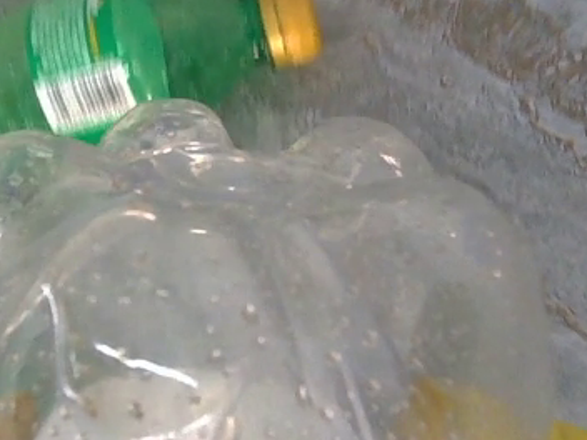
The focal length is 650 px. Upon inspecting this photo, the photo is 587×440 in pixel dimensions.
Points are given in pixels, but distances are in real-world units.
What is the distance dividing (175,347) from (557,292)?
6.67 inches

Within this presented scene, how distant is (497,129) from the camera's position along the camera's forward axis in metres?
0.220

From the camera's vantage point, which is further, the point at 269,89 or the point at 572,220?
the point at 269,89

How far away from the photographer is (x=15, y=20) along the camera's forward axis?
0.685 feet

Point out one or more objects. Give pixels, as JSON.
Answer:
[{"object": "clear bottle", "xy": [224, 344]}]

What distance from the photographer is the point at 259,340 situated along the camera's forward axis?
68 mm

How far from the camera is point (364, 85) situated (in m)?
0.233

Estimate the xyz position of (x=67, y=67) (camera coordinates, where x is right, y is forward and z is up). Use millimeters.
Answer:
(-72, 200, 49)

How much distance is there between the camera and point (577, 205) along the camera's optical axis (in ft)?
0.691

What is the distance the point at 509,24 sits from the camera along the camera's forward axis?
223 millimetres

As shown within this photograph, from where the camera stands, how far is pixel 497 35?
22.4 cm

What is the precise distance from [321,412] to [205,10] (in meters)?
0.175

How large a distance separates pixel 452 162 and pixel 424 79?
0.031 meters

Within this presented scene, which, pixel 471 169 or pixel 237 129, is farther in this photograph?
pixel 237 129

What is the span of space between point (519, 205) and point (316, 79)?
0.267 ft

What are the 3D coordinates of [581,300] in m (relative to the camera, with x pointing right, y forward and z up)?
(0.085, 0.207, -0.024)

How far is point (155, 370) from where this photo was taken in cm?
6.4

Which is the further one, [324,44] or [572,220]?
[324,44]
